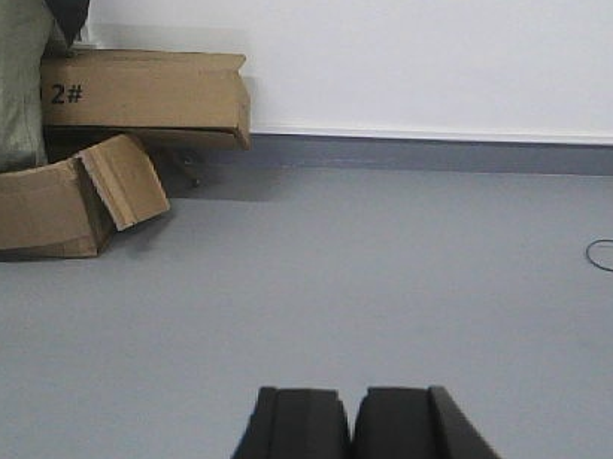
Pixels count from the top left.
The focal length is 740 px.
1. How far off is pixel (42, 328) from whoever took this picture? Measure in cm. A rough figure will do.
164
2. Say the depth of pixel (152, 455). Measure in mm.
1319
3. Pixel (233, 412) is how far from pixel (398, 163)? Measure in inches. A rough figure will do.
44
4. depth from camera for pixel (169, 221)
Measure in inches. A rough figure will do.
80
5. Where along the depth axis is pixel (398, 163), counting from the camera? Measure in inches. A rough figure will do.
90
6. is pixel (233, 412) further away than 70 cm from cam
yes
